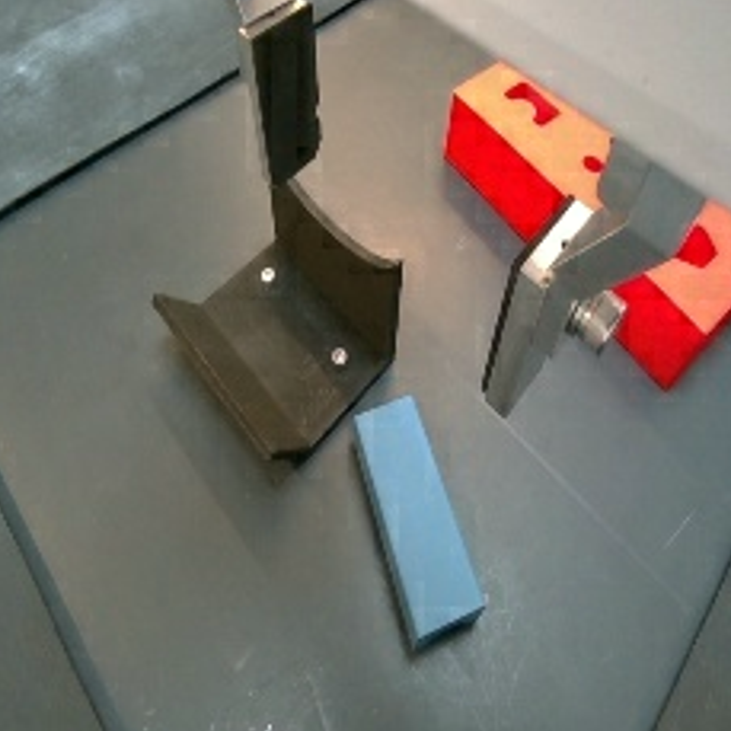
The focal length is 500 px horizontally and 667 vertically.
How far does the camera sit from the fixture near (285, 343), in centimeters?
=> Roughly 34.0 cm.
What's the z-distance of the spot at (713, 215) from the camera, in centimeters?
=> Roughly 34.3 cm.
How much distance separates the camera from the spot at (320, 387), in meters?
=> Roughly 0.325 m.
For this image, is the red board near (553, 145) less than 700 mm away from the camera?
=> Yes.
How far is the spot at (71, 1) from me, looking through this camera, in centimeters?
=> Roughly 41.0 cm.
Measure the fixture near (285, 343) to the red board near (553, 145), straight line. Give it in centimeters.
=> Roughly 22.9 cm.
